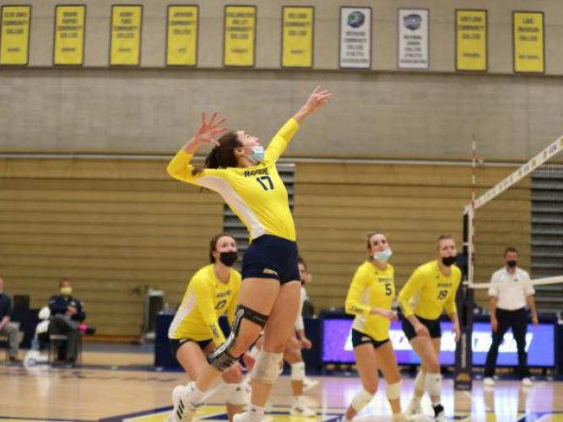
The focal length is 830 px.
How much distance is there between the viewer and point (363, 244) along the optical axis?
20576mm

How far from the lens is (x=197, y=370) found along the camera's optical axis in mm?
6906

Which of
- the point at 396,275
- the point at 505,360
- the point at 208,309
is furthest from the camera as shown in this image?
the point at 396,275

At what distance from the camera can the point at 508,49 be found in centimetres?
2063

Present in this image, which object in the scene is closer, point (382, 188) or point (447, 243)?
point (447, 243)

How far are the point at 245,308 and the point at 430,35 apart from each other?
54.3 ft

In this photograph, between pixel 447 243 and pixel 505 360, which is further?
pixel 505 360

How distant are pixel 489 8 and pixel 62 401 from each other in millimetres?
15266

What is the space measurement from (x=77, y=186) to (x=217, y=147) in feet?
52.9

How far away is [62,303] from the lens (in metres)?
16.5

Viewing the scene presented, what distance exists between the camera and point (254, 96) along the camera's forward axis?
20.9 m

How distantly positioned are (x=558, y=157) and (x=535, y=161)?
7267mm

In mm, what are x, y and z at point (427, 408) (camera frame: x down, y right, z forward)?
(2473, 1832, 10380)

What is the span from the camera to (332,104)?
20.8m

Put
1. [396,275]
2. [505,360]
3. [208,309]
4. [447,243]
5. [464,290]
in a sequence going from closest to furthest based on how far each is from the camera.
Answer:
1. [208,309]
2. [447,243]
3. [464,290]
4. [505,360]
5. [396,275]

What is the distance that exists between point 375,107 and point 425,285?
11949mm

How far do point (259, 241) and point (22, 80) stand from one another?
17583mm

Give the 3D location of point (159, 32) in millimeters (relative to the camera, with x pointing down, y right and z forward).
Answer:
(-4555, -3123, 21058)

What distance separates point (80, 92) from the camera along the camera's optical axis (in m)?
21.2

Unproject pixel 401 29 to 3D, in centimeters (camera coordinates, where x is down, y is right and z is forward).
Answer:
(-453, 300, 2068)

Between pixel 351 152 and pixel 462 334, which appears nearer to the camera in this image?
pixel 462 334

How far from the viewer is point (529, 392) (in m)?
12.5

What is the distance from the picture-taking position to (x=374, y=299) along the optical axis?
8710 millimetres
